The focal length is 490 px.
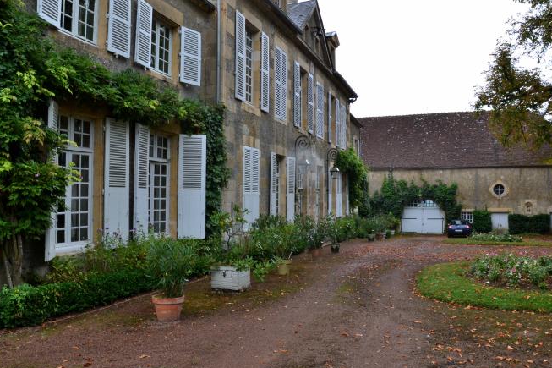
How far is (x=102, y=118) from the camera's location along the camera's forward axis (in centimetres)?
787

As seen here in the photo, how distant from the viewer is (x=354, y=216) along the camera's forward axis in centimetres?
2227

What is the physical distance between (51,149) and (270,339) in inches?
150

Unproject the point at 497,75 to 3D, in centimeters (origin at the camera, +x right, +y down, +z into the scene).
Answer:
(692, -338, 1544)

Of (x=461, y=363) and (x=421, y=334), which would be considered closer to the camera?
(x=461, y=363)

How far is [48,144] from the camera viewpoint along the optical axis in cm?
643

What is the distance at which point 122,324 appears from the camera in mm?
6055

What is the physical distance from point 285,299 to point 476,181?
88.0 feet

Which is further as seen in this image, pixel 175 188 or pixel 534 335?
pixel 175 188

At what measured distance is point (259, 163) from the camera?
13.3 meters

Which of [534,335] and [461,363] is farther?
[534,335]

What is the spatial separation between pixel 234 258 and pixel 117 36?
428 centimetres

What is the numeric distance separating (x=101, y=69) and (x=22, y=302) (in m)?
3.64

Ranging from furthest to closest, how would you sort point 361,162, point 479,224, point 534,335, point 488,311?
point 479,224
point 361,162
point 488,311
point 534,335

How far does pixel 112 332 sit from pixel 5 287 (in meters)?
1.48

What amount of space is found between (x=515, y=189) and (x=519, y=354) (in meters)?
28.4

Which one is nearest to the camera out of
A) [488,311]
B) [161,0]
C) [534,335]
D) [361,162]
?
[534,335]

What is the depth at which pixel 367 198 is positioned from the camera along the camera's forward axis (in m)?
27.2

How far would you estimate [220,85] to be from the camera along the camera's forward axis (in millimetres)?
11054

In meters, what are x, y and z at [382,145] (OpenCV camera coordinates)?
(7.59, -2.77, 35.06)

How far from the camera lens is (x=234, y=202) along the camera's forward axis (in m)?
11.6

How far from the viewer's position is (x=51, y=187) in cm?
612

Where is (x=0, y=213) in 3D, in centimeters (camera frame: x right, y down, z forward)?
(-341, 37, 599)
